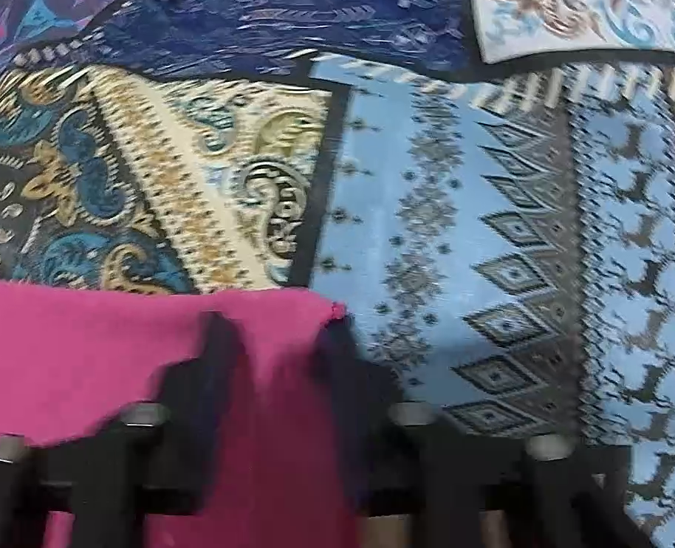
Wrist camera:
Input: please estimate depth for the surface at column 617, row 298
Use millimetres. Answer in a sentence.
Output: From the lens, the surface at column 617, row 298 is about 117 mm away.
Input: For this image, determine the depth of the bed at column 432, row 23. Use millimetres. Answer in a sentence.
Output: The camera sees the bed at column 432, row 23 at a depth of 173 mm.
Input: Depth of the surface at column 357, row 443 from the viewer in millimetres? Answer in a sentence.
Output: The image puts the surface at column 357, row 443 at a depth of 77 mm.
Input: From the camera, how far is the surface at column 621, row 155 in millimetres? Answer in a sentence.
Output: The image puts the surface at column 621, row 155 at a depth of 130 mm.
